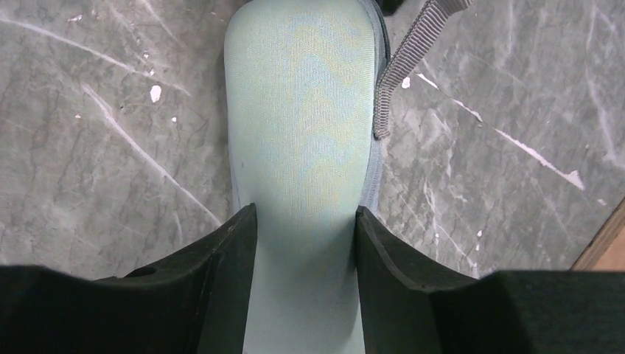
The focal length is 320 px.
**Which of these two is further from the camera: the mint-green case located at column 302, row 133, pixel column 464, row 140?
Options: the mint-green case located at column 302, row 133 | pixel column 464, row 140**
pixel column 464, row 140

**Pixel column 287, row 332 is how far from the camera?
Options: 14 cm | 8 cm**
14 cm

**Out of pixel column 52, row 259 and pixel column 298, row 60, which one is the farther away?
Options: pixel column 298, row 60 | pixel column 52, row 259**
pixel column 52, row 259

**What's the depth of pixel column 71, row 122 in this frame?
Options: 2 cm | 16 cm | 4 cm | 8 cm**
16 cm

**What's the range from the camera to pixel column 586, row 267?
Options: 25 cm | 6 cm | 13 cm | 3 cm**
25 cm

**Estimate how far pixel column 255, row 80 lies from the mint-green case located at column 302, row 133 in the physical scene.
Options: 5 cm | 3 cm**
3 cm

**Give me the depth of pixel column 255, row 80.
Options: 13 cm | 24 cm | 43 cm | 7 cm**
13 cm

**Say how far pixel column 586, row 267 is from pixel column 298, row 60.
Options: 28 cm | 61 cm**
28 cm

